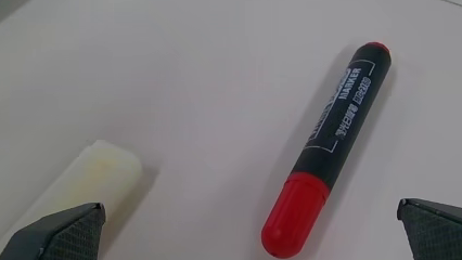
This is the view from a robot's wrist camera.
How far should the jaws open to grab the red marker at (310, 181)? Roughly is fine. 2 cm
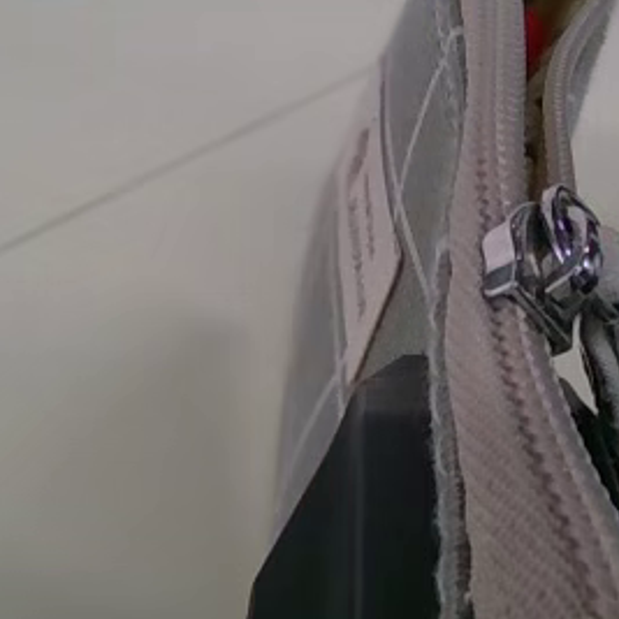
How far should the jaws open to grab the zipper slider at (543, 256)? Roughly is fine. 1 cm
